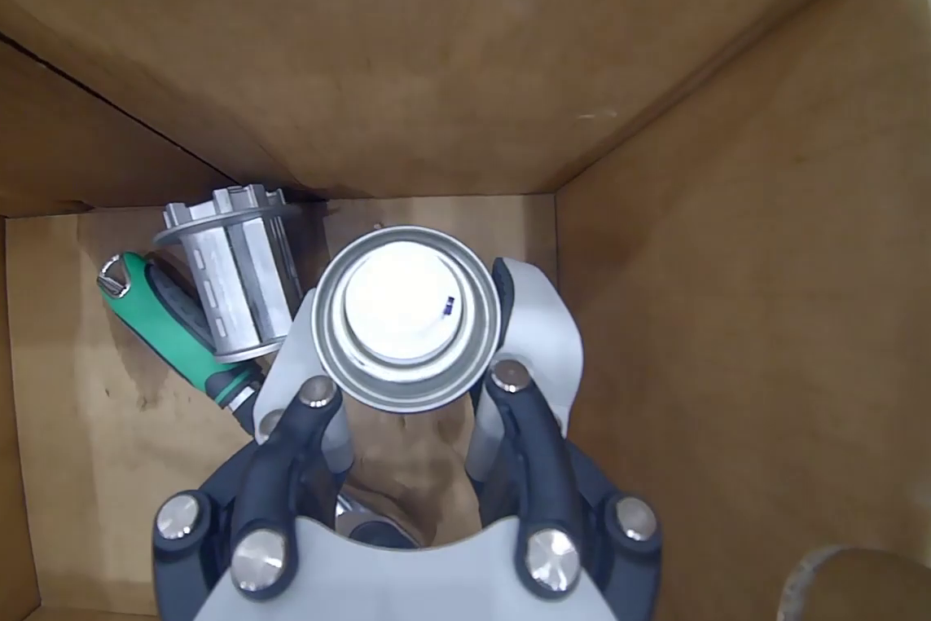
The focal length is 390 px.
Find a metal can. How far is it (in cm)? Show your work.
Pixel: (406, 305)
Edge pixels: (314, 307), (499, 331)
Size in pixels = √((499 - 314)² + (331 - 307)²) = 187 px
Physical size ≈ 4.4 cm
Depth = focal length · physical size / size in pixels = 390 · 4.4 / 187 = 9.2 cm
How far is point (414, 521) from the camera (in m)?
0.191
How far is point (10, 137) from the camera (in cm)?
10.6
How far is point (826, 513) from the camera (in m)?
0.062
